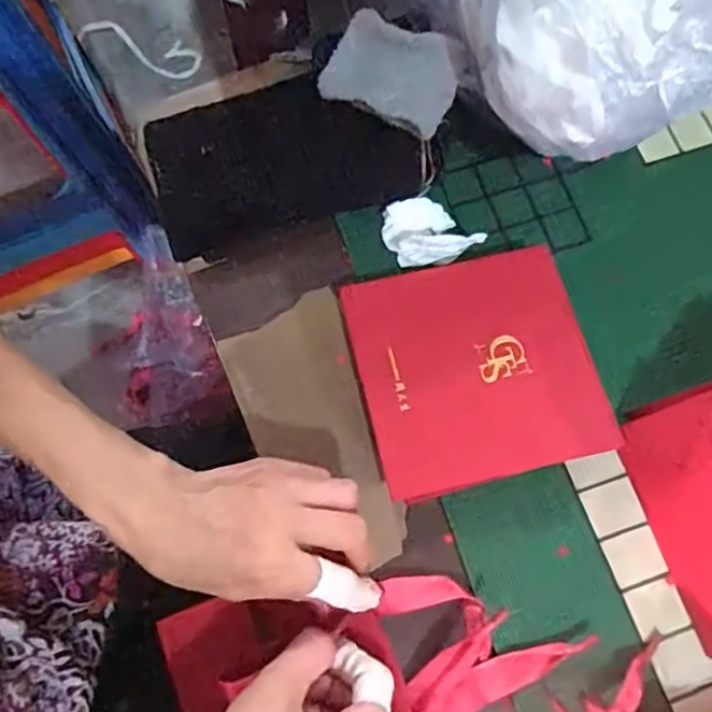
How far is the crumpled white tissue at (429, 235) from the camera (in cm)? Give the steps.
Opposite edges: (381, 235), (487, 235)
True size ≈ 7.4 cm
Size in the image = 487 - 381 = 106 px
Focal length ≈ 630 px
Depth = focal length * true size / size in the image = 630 * 7.4 / 106 = 44.0 cm
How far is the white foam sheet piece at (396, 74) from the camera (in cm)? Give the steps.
Opposite edges: (332, 51), (453, 102)
True size ≈ 8.1 cm
Size in the image = sqrt((453 - 332)^2 + (102 - 51)^2) = 131 px
Depth = focal length * true size / size in the image = 630 * 8.1 / 131 = 39.0 cm
